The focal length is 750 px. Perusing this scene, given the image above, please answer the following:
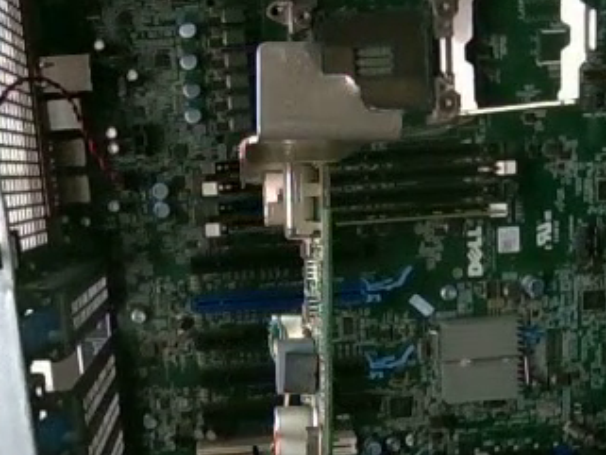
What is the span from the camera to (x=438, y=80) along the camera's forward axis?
39.0cm

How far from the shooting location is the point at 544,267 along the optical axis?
40.5 centimetres

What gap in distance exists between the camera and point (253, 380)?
394mm

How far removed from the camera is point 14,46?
32.1cm

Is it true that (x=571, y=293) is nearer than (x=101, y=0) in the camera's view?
No

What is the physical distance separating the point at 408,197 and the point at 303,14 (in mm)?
105

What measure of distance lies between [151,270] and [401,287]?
13.2 centimetres

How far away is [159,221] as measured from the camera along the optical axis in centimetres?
38.4

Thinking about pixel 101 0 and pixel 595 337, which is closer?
pixel 101 0

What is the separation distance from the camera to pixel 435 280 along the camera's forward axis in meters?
0.40

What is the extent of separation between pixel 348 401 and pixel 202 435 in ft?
0.27

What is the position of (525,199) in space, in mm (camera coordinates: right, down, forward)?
(116, -14, 401)

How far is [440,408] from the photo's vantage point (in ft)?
1.33

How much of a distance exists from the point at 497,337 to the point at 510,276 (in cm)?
3.3

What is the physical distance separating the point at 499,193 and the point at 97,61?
213 mm

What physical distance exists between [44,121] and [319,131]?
256 mm

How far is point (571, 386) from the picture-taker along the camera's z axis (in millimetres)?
411

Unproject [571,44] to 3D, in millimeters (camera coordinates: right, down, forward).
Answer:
(119, -81, 350)

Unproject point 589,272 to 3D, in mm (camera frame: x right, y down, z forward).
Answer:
(153, 25, 407)

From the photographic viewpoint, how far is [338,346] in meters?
0.40
